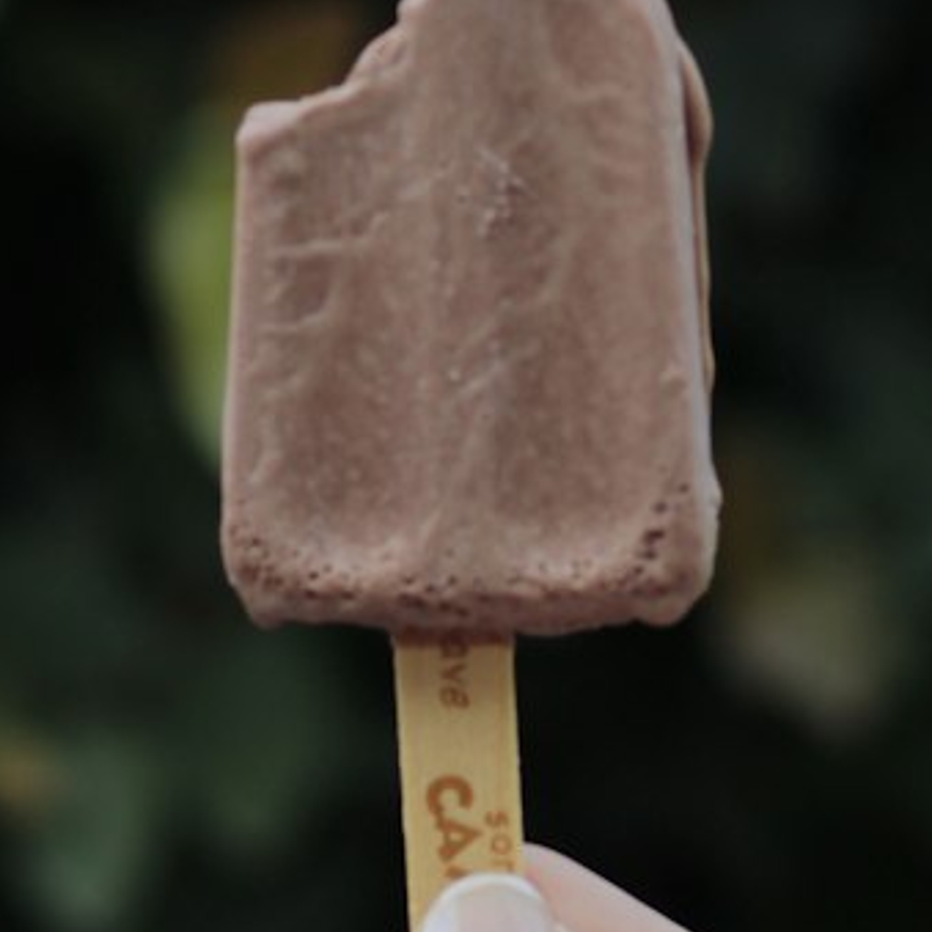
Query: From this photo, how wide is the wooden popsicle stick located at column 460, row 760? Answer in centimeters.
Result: 1.1
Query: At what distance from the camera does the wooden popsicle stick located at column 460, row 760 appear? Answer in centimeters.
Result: 58.3
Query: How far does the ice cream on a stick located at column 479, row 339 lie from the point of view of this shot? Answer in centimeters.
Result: 58.1
